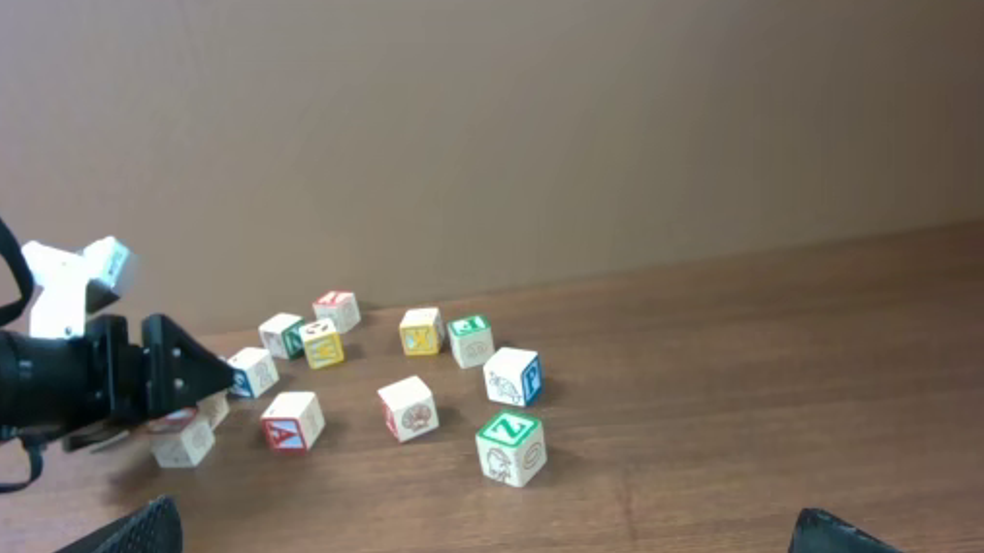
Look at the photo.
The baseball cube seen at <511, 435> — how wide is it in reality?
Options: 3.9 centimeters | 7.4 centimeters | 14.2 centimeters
3.9 centimeters
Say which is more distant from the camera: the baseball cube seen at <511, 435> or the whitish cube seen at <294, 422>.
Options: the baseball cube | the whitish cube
the whitish cube
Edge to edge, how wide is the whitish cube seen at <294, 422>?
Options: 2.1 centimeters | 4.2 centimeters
4.2 centimeters
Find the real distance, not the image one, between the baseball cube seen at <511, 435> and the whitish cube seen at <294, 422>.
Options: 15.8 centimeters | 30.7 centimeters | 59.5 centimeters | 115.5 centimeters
15.8 centimeters
